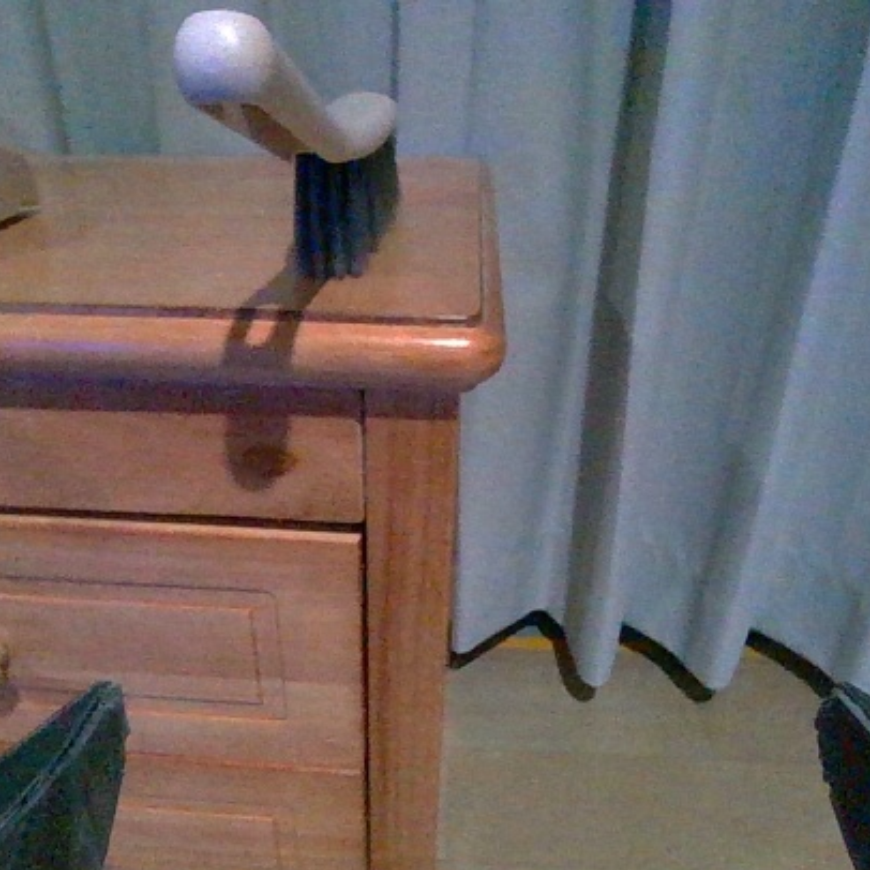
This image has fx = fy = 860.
| axial distance tip to the brush (m) | 0.17 |
| tool-frame up/down offset to the brush (m; positive means down) | -0.06 |
| the brush L/R | left |
